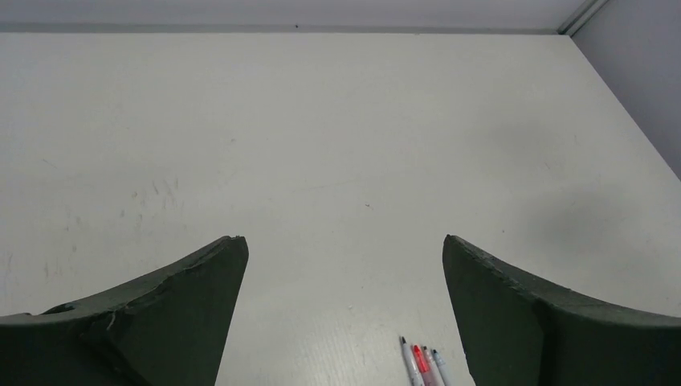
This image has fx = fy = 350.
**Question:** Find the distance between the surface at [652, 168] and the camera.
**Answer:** Looks like 59.9 cm.

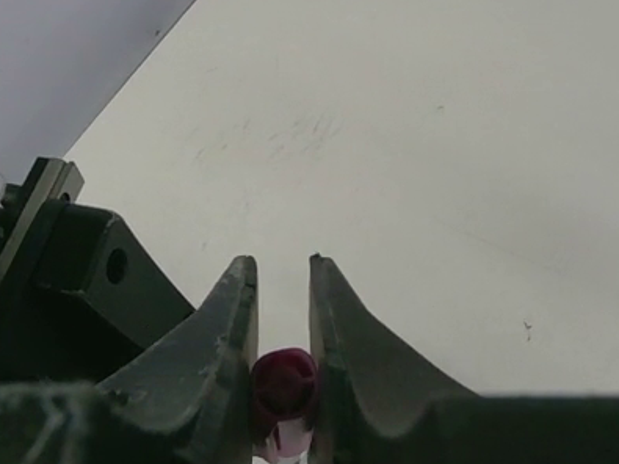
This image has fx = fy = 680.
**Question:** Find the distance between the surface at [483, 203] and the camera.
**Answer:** Looks like 41.2 cm.

